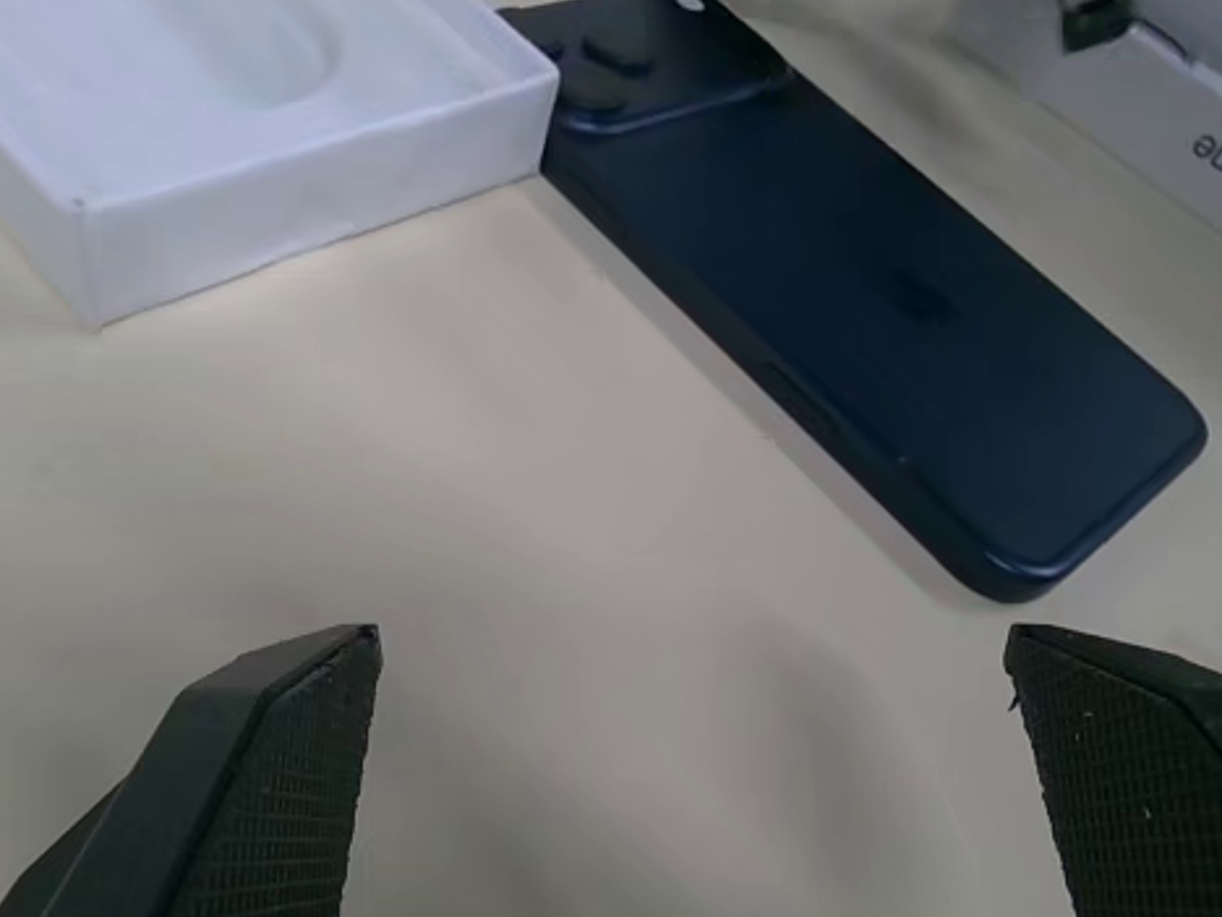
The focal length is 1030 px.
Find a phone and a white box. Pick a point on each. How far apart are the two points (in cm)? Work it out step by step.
Phone: at (1001, 468), depth ≈ 17.3 cm
White box: at (176, 111), depth ≈ 16.9 cm
Difference in the image plane ≈ 15.0 cm
Depth difference = 17.3 − 16.9 = 0.4 cm
Straight-line distance = √(difference in the image plane² + depth difference²) = √(15.0² + 0.4²) = 15.0 cm
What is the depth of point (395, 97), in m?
0.17
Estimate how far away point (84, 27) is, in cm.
17.4
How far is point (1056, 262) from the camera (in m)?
0.23
